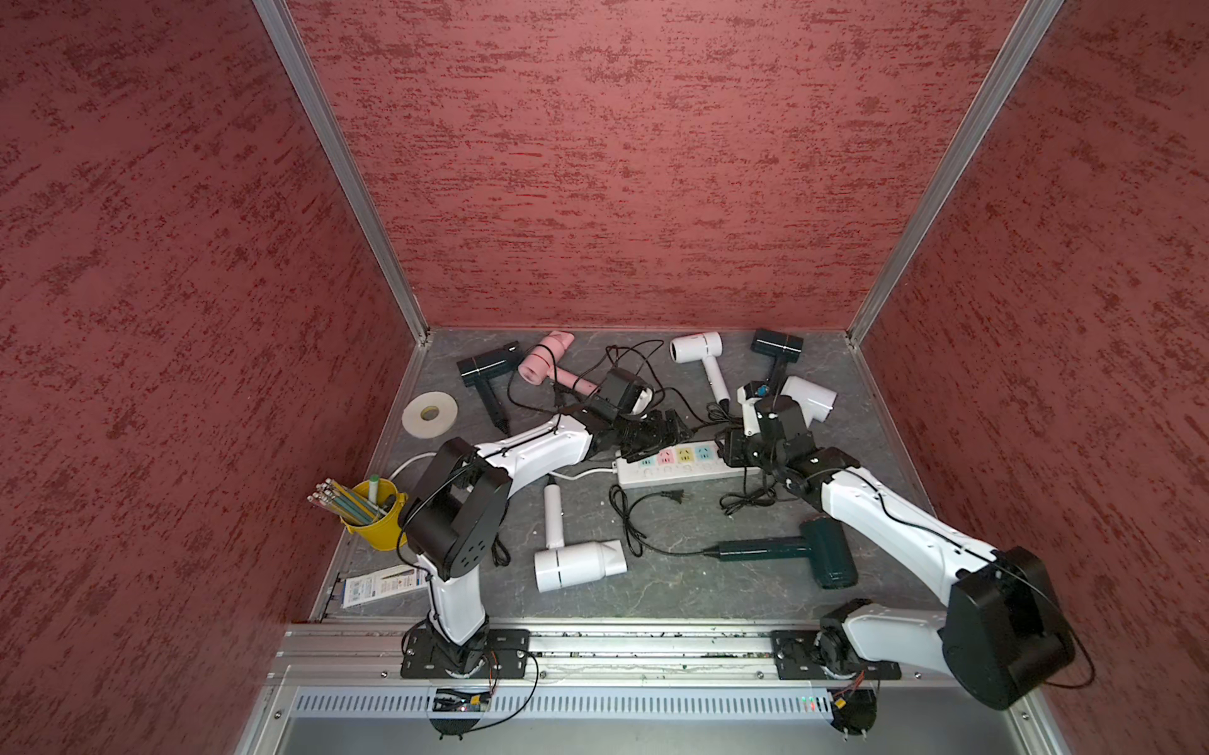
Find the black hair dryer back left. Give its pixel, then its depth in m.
(479, 370), 1.074 m
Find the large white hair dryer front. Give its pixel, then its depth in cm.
(562, 564), 77.8 cm
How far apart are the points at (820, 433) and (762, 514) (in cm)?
25.2
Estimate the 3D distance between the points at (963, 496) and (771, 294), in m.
0.592
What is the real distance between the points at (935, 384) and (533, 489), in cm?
88.0
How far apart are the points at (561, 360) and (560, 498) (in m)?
0.374
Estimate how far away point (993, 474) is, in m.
0.819
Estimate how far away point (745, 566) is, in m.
0.852
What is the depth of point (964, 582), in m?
0.425
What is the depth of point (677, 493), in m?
0.930
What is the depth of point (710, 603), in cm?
81.3
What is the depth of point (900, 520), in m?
0.505
